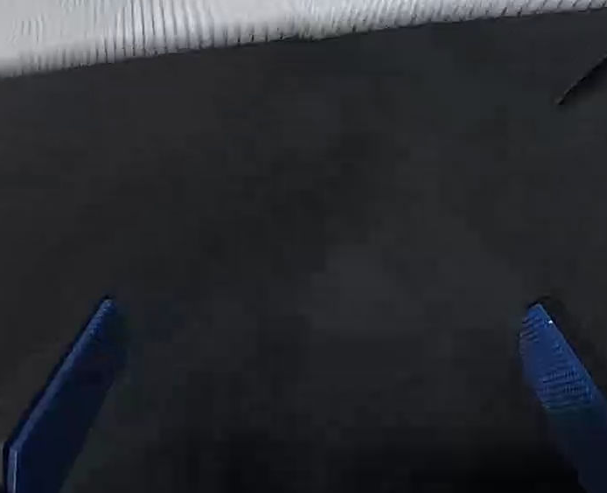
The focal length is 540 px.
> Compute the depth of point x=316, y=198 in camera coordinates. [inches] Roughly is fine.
About 9 inches from the camera.
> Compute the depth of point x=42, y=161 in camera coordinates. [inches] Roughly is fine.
About 11 inches from the camera.
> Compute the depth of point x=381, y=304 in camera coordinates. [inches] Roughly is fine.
About 7 inches from the camera.
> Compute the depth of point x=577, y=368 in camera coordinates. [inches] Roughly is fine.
About 3 inches from the camera.
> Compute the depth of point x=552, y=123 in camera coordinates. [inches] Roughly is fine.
About 8 inches from the camera.
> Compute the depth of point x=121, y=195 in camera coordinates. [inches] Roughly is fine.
About 10 inches from the camera.
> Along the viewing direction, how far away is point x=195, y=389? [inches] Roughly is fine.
About 7 inches.
